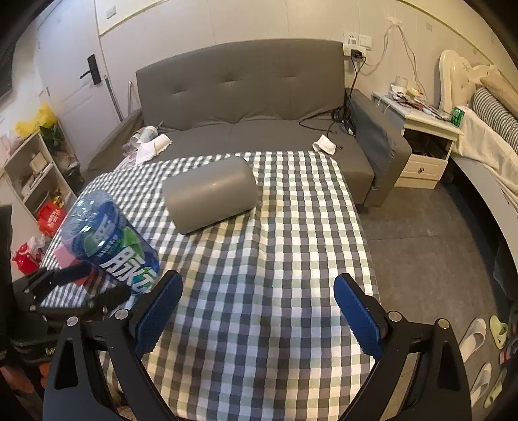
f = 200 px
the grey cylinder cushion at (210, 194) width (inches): 2.6
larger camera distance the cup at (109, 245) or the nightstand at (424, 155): nightstand
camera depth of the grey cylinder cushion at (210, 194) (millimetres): 207
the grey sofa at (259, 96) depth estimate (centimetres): 87.7
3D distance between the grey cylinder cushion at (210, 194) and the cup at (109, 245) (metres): 0.116
